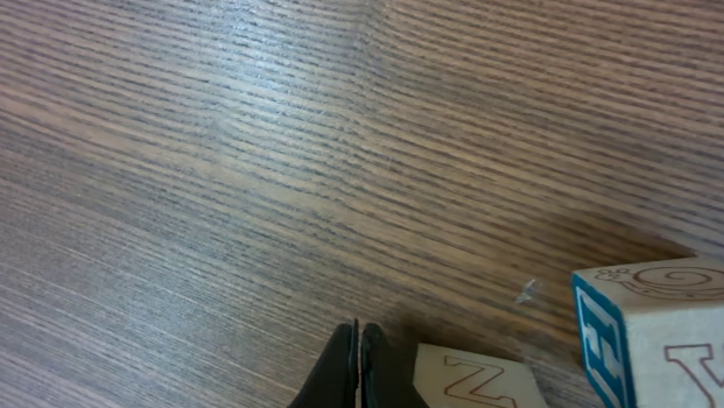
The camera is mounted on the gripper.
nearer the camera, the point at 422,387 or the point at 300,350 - The point at 422,387
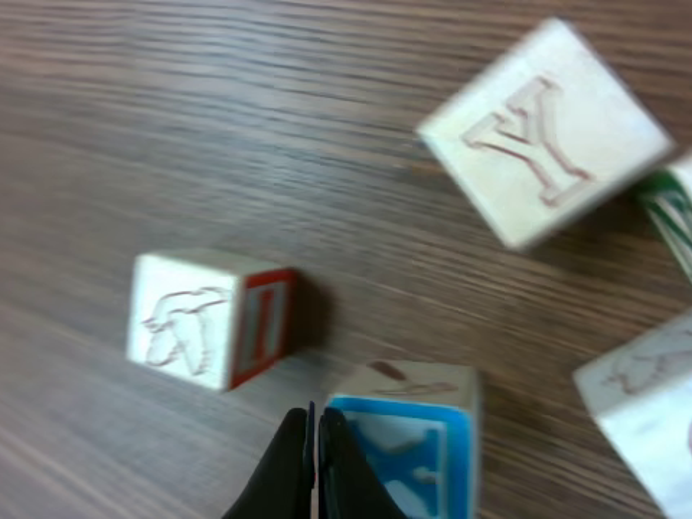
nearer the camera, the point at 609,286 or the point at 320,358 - The point at 609,286
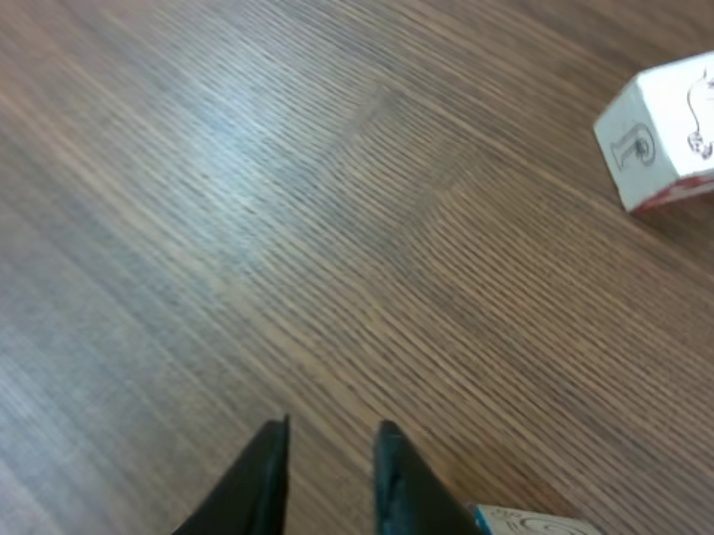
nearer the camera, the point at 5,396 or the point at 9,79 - The point at 5,396
